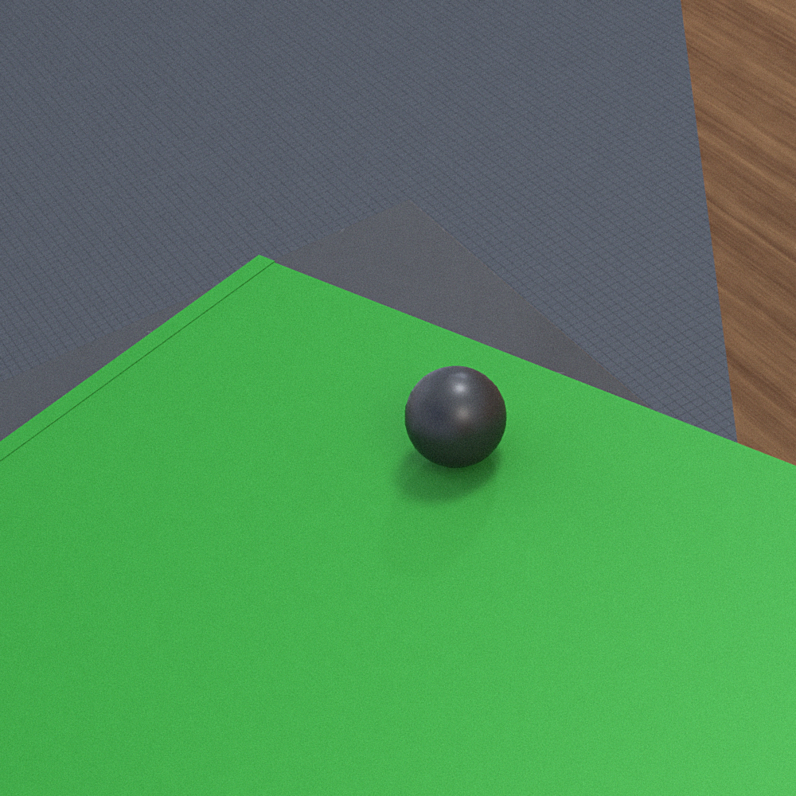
Q: Straight-line distance, the surface at (4, 25) to the surface at (282, 17)? Tell me briefly.
A: Around 1.8ft.
Q: between the surface at (4, 25) and the ball at (455, 416) which is further from camera
Answer in a sentence.
A: It would be the surface at (4, 25).
Q: Is the surface at (663, 287) more distant from the camera than 6ft?
A: yes
